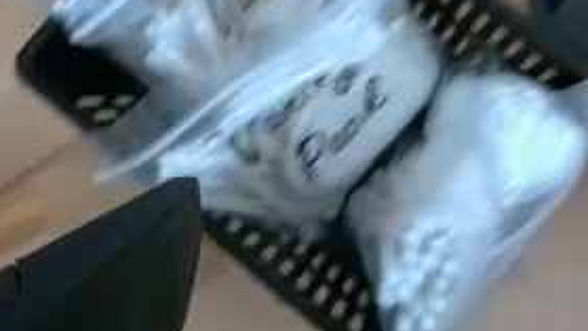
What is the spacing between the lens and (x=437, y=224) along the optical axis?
182 mm

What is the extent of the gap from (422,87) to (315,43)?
0.043 meters

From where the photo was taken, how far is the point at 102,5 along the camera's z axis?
0.605ft

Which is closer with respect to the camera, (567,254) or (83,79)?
(83,79)

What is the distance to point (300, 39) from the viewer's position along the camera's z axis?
0.193 meters

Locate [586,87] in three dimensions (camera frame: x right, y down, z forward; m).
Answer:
(0.079, -0.021, 0.176)

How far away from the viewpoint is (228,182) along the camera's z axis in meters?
0.197

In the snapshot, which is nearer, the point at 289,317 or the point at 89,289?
the point at 89,289

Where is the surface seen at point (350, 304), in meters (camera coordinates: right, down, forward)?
(0.019, 0.045, 0.227)

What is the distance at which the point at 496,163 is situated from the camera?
7.24 inches

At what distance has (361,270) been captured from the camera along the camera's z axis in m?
0.253

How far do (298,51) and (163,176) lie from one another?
0.163 ft

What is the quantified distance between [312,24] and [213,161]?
0.048 m

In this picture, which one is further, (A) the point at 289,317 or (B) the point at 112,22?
(A) the point at 289,317

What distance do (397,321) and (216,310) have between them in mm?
100

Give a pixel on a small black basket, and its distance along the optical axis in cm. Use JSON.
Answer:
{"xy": [308, 285], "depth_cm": 21.6}

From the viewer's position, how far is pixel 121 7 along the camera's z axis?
18.3 cm

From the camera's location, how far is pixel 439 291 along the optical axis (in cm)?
18.0
